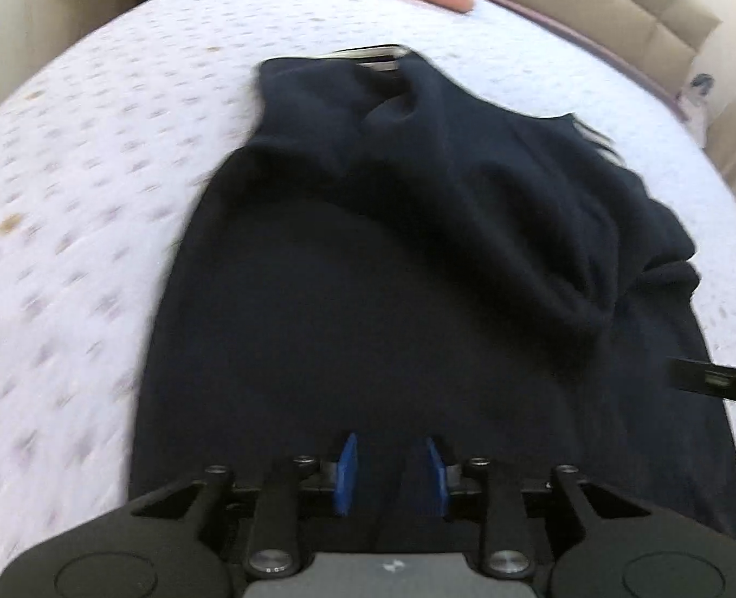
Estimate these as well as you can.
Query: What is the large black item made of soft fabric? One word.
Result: Clothing
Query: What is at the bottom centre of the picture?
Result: It is a robot gripper with two jaws.
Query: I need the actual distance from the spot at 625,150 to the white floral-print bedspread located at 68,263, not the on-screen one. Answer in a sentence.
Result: The spot at 625,150 and the white floral-print bedspread located at 68,263 sit about 80 centimetres from each other.
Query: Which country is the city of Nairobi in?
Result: Nairobi is in Kenya.
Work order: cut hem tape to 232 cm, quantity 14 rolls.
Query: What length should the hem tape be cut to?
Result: 232 cm
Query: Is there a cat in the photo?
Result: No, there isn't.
